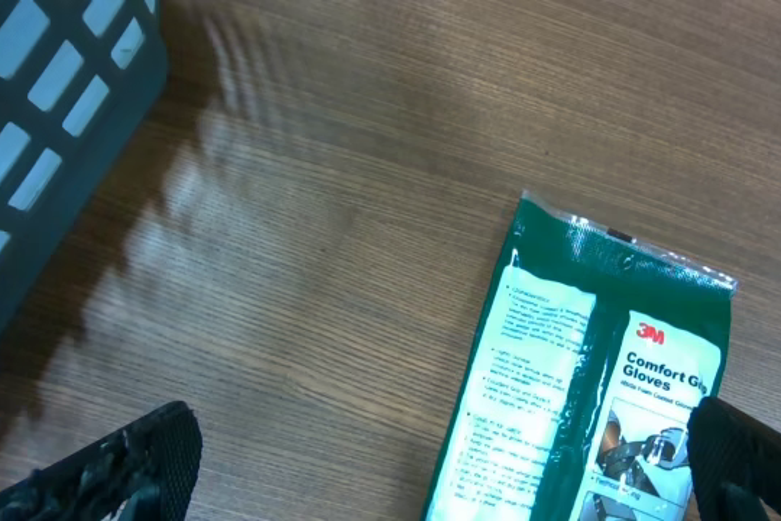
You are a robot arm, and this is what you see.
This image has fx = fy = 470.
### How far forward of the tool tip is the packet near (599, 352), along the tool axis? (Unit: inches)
5.0

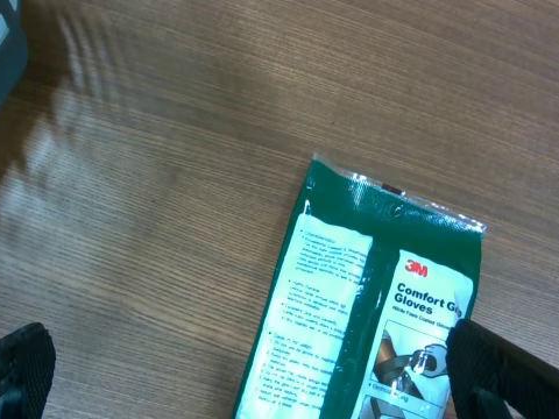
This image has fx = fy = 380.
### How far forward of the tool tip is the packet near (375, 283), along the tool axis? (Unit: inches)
5.0

